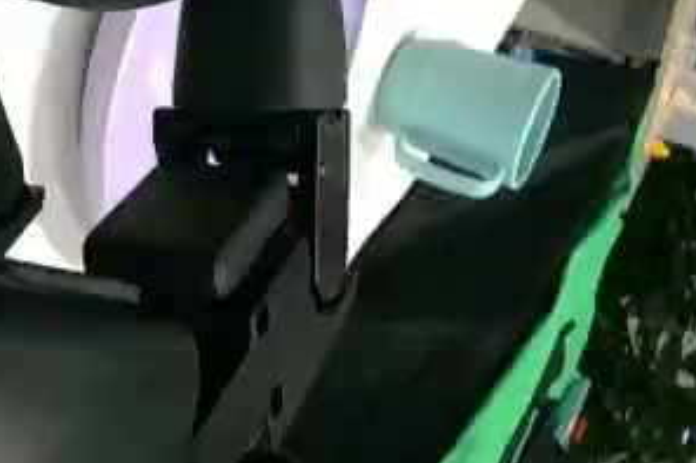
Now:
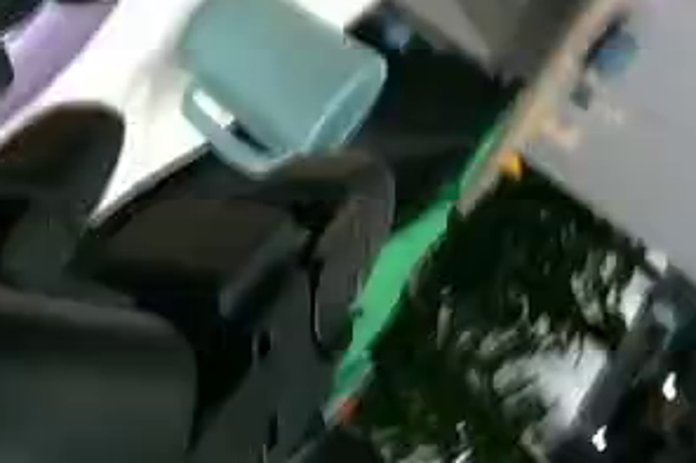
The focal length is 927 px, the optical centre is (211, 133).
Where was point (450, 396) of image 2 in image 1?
[667, 405]
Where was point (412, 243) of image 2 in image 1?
[596, 251]
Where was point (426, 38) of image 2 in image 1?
[546, 49]
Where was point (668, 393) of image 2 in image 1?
out of view
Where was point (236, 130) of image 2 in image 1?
[437, 163]
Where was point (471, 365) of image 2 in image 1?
[679, 368]
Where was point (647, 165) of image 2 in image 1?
out of view
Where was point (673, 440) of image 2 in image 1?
out of view
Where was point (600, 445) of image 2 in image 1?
out of view
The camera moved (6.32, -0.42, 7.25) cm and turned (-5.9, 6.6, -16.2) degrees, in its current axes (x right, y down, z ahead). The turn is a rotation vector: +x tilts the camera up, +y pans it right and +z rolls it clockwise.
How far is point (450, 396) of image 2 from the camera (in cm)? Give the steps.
Match in image 1: (667, 405)
Lens distortion: small
Corrected for the turn = (667, 405) rotated by (5.9, -6.6, 16.2) degrees = (458, 389)
Disparity in x = 458 − 450 = 8 px, too small to triangulate
Depth ≈ 424.9 cm
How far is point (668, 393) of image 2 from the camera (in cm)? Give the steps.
Match in image 1: out of view, so can't triangulate
Depth ≈ 440.2 cm
